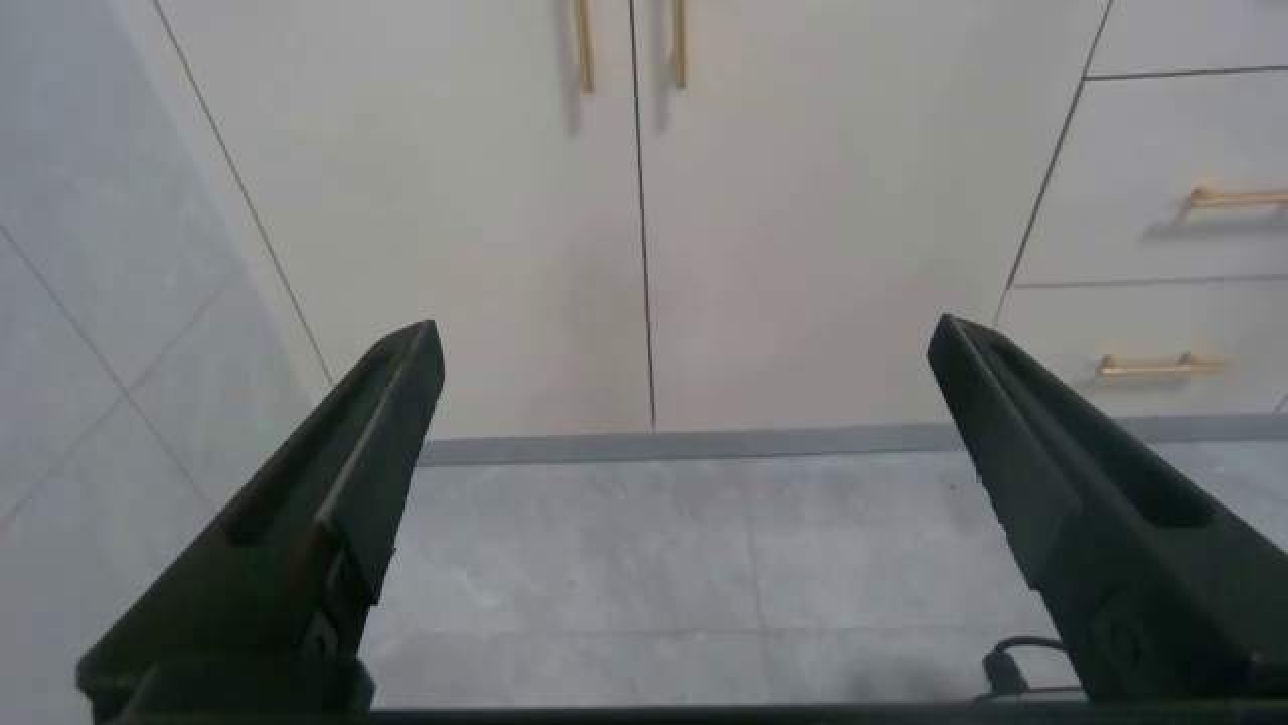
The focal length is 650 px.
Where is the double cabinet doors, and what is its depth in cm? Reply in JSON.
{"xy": [628, 182], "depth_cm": 65.9}
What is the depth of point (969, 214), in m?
0.681
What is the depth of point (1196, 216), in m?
0.696
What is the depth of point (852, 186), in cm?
66.1
